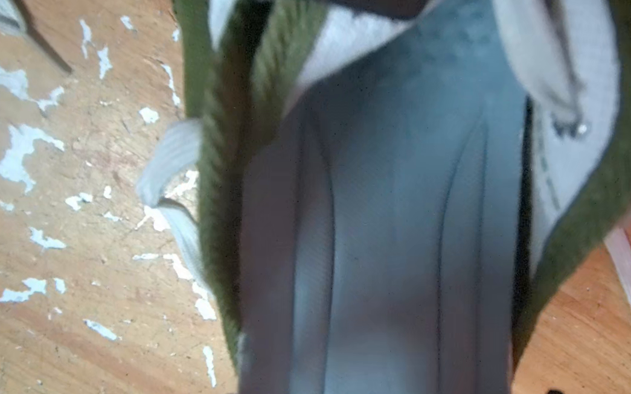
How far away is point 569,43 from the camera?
1.86 inches

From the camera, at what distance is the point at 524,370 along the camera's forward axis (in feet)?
0.547

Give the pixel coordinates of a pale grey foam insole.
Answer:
(378, 270)

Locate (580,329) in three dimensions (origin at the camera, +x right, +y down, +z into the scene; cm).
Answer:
(11.3, 5.3, 15.7)

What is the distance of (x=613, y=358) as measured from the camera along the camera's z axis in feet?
0.517

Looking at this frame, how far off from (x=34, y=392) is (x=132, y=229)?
0.296 ft

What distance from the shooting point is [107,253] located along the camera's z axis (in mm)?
183

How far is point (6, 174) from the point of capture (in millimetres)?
180

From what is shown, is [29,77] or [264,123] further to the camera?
[29,77]

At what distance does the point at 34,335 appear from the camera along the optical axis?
20.0 centimetres

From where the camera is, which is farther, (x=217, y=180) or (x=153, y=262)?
(x=153, y=262)

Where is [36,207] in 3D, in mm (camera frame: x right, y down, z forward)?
(-105, 3, 182)

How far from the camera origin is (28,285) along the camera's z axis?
19.3cm

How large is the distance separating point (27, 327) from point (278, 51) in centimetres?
19.4

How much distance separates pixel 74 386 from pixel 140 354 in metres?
0.035

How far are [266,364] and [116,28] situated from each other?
0.417ft

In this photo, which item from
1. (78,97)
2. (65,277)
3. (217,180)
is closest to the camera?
(217,180)

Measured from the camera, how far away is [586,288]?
0.497ft
